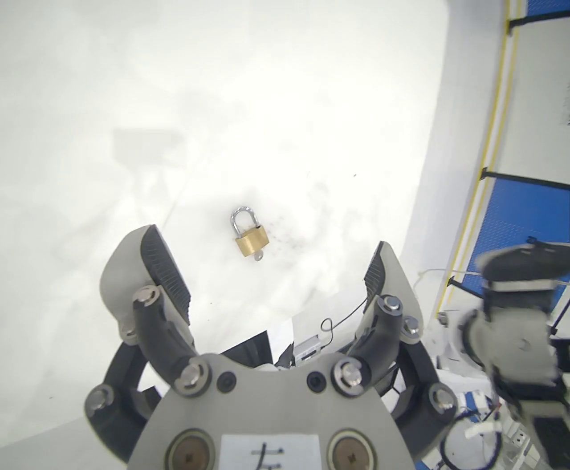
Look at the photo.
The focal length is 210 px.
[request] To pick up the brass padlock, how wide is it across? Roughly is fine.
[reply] Probably around 4 cm.
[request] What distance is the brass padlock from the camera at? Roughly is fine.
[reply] Its depth is about 31 cm.
